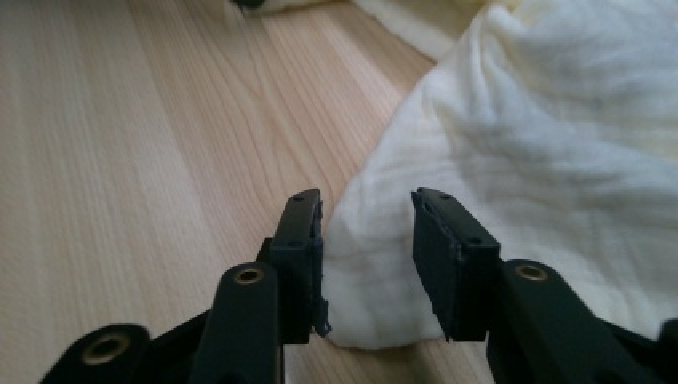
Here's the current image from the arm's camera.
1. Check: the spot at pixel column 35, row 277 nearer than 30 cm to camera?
yes
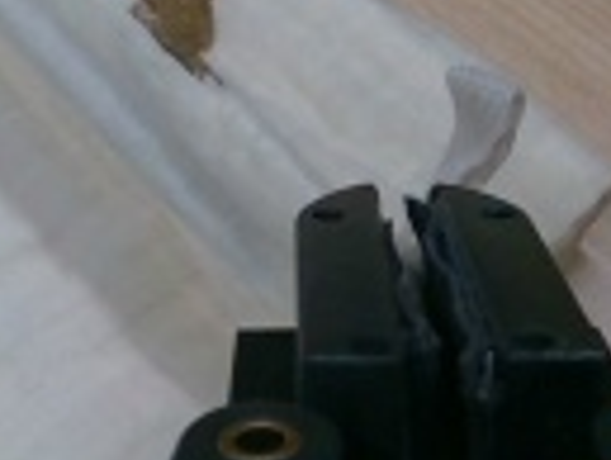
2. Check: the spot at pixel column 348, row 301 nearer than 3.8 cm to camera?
no
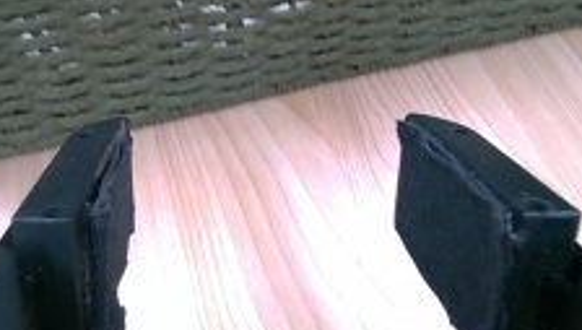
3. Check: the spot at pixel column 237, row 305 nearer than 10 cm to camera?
no
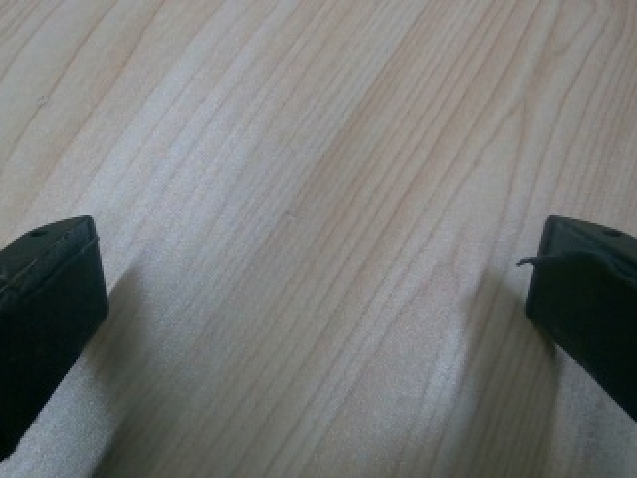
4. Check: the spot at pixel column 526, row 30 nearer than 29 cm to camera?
yes
